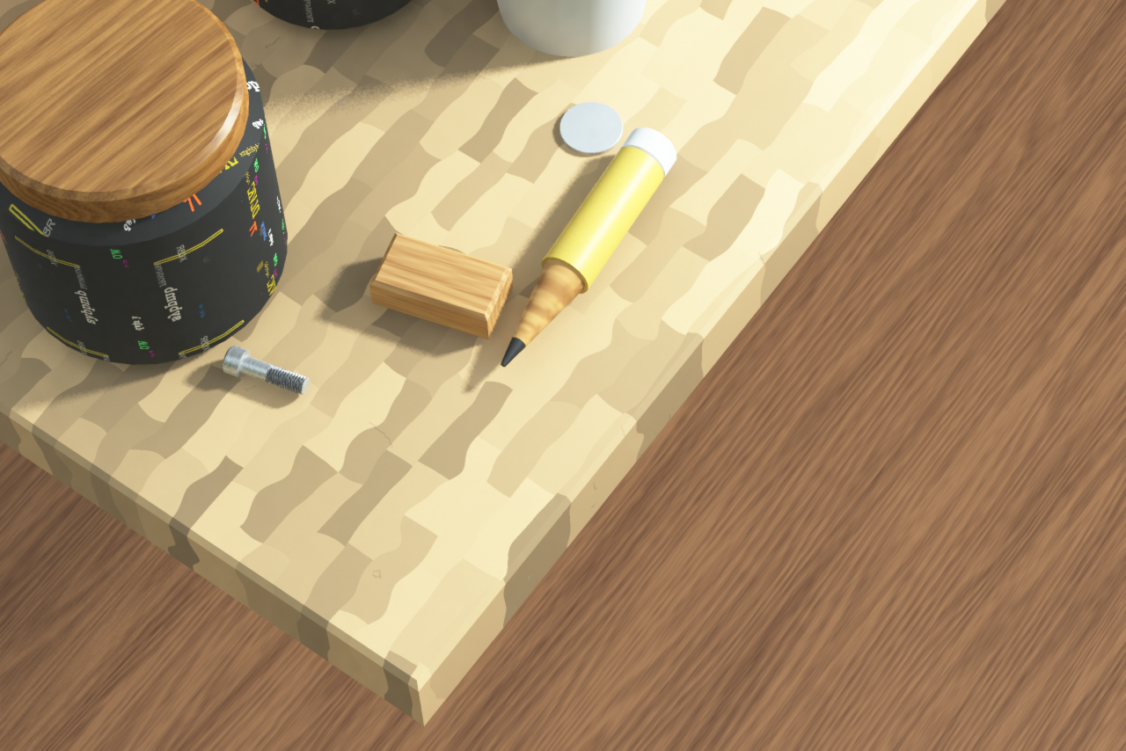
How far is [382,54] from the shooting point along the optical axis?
36.10 inches

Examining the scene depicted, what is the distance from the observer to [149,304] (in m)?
0.819

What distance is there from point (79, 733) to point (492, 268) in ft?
2.543

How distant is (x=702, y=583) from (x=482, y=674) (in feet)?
0.466

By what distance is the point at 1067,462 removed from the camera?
1.624 metres

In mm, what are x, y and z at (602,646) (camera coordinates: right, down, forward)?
(23, 159, 1567)

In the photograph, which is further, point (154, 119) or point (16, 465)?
point (16, 465)

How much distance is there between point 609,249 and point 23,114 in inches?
7.55

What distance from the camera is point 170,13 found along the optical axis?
0.808 m

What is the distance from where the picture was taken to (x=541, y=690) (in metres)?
1.553

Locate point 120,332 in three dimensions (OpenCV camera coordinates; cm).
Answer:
(-13.8, -1.3, 83.1)

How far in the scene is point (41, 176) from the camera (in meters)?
0.778

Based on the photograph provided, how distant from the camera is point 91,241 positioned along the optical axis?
0.789 metres

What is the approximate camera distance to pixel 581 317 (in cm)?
86.1

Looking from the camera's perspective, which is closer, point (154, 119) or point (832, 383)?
point (154, 119)

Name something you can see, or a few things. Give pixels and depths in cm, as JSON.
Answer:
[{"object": "coin", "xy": [590, 128], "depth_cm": 89.6}, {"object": "bolt", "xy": [262, 370], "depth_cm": 84.4}]

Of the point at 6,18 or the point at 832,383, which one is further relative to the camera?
the point at 832,383

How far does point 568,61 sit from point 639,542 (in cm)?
72.0
